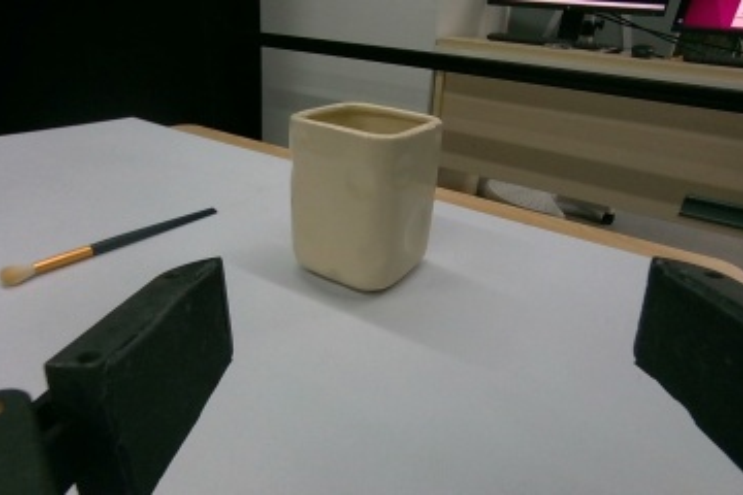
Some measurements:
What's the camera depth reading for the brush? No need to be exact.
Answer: Roughly 275 millimeters.
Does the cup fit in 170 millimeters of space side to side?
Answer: Yes.
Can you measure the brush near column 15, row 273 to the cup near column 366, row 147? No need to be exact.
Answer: Roughly 232 millimeters.
